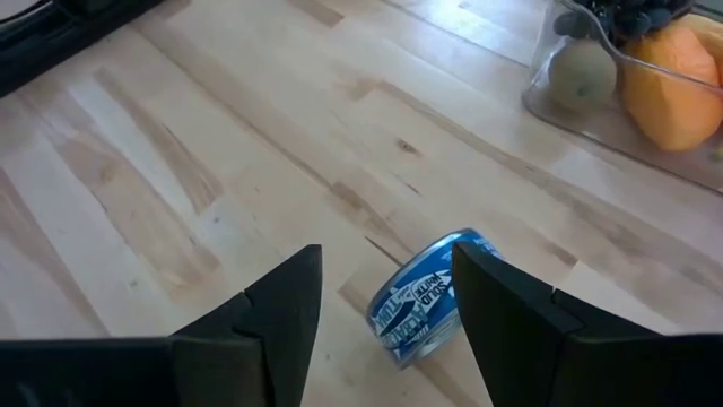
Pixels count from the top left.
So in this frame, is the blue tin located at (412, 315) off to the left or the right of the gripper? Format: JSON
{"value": "right"}
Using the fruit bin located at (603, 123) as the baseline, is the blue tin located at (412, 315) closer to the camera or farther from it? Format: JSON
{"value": "closer"}
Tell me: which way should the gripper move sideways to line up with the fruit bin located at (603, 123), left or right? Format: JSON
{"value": "right"}
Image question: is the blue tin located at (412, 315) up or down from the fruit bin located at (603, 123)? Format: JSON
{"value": "down"}
